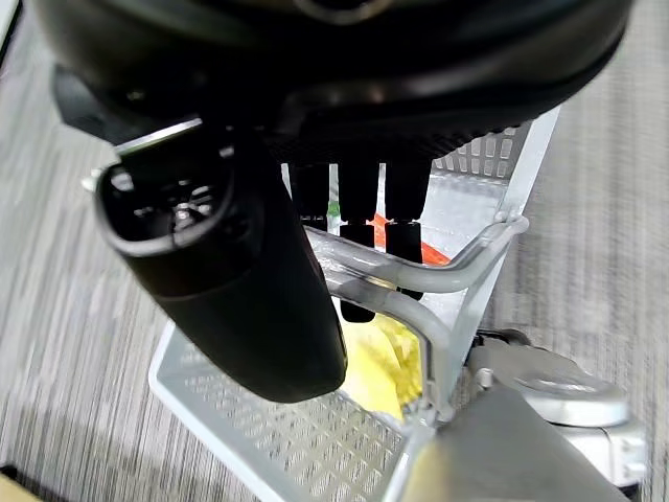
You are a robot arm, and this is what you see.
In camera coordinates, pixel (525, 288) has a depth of 55.8 cm.
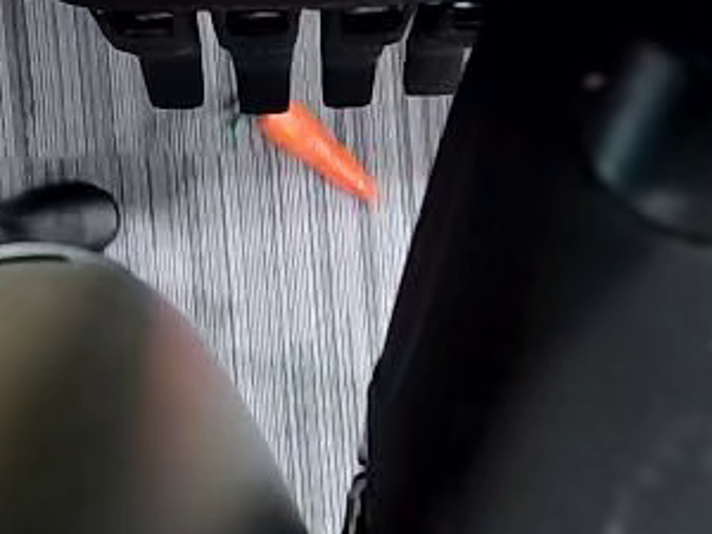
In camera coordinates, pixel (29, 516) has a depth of 8.7 cm.
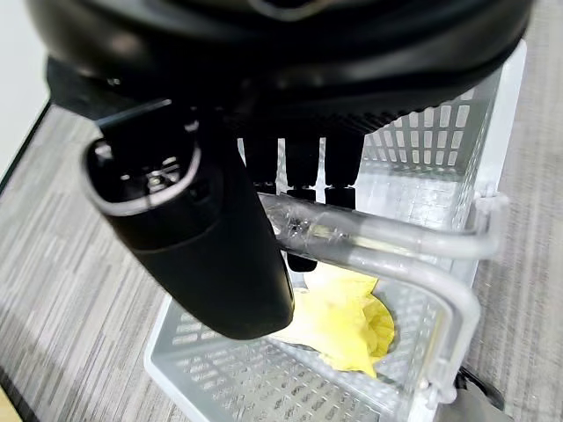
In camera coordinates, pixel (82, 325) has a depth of 99.3 cm.
